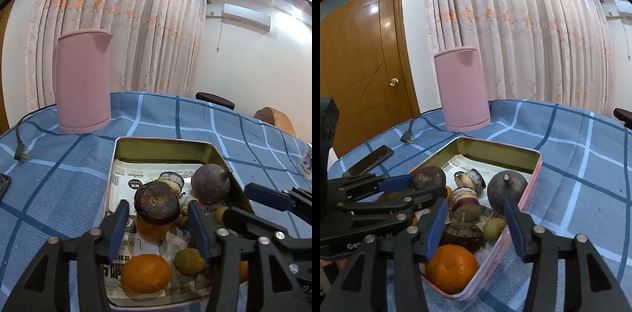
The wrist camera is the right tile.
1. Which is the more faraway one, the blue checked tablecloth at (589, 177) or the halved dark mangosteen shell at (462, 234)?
the blue checked tablecloth
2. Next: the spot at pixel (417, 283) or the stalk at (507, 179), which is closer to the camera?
the spot at pixel (417, 283)
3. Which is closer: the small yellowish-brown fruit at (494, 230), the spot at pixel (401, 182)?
the small yellowish-brown fruit at (494, 230)
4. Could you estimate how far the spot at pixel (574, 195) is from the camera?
about 17.3 cm
